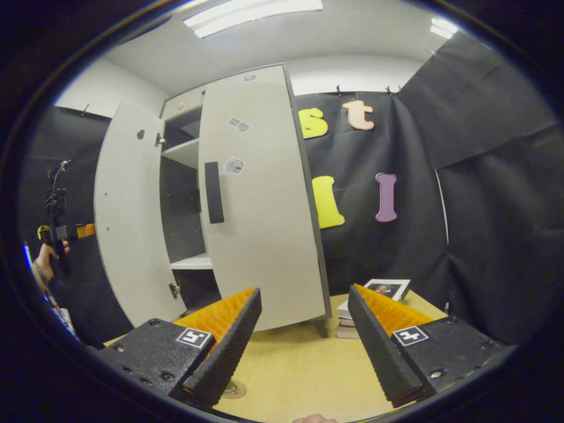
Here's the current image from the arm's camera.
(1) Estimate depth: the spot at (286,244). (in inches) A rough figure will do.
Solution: 18 inches
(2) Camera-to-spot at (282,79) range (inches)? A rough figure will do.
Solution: 20 inches
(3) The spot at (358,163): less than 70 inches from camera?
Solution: yes
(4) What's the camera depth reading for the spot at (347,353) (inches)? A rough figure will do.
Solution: 15 inches
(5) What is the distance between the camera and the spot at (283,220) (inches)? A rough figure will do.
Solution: 18 inches
